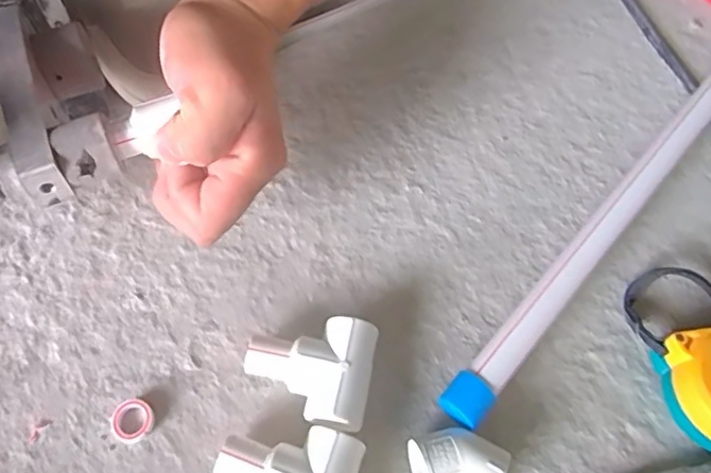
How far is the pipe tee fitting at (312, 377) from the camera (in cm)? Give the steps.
Edge pixels: (243, 364), (372, 364)
Physical span ~ 6.9 cm
Span in pixels = 372 - 243 = 129 px
Focal length ~ 590 px
Distance from the camera = focal length * physical span / span in pixels = 590 * 6.9 / 129 = 31.6 cm
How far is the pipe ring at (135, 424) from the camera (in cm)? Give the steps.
Edge pixels: (132, 398), (132, 444)
Physical span ~ 2.5 cm
Span in pixels = 444 - 398 = 46 px
Distance from the camera = focal length * physical span / span in pixels = 590 * 2.5 / 46 = 32.1 cm
